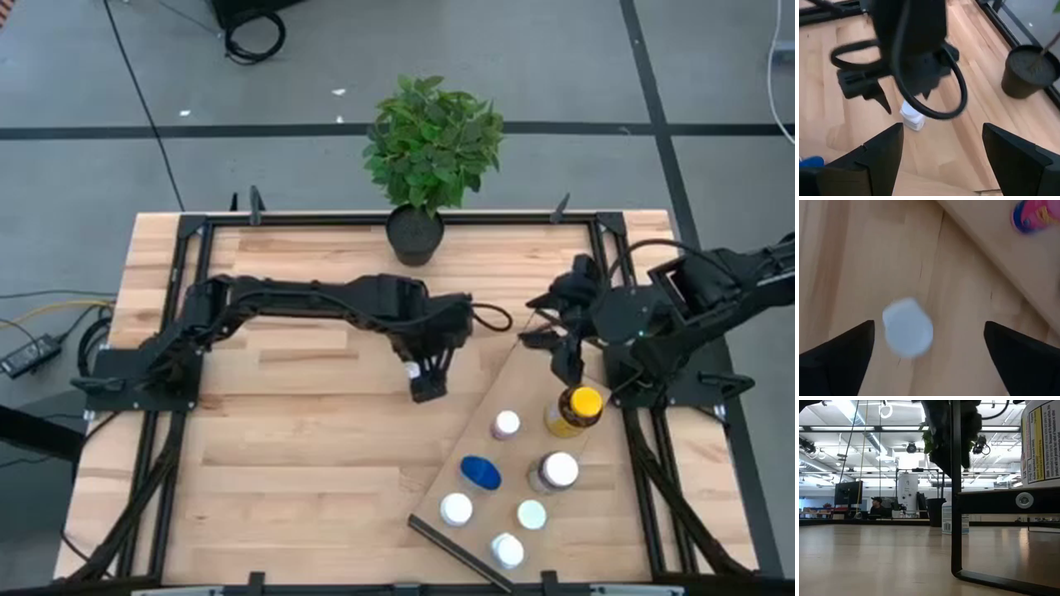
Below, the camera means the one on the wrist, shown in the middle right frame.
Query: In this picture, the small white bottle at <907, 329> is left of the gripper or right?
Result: Left
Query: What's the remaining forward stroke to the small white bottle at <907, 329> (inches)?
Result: 1.2 in
